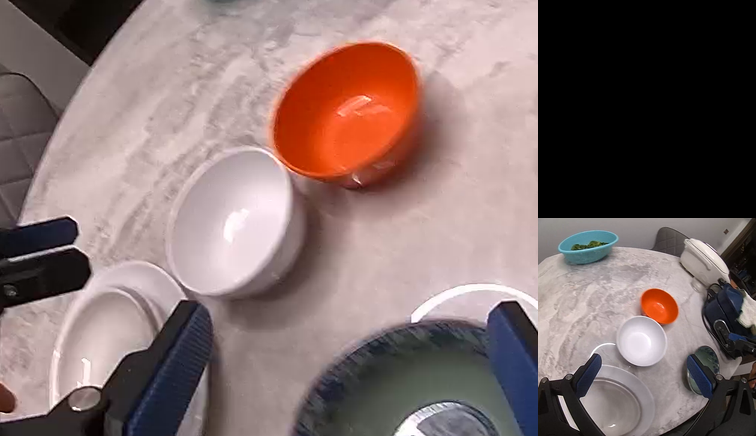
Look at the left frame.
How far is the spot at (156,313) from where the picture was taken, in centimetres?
35.3 centimetres
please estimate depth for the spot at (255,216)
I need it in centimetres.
37.1 centimetres
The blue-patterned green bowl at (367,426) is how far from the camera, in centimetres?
23.5 centimetres
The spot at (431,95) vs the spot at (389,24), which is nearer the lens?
the spot at (431,95)
